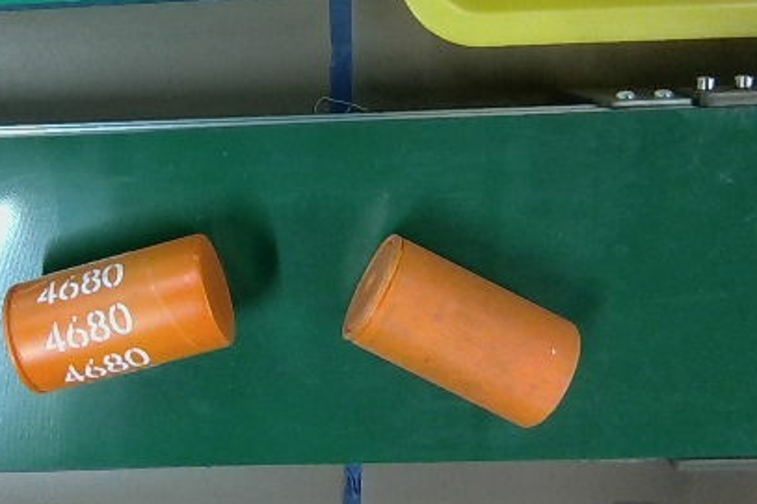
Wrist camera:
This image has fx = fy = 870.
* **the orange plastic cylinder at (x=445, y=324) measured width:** 4 centimetres.
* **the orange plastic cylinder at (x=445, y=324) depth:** 32 centimetres.
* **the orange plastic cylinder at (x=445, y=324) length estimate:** 9 centimetres.
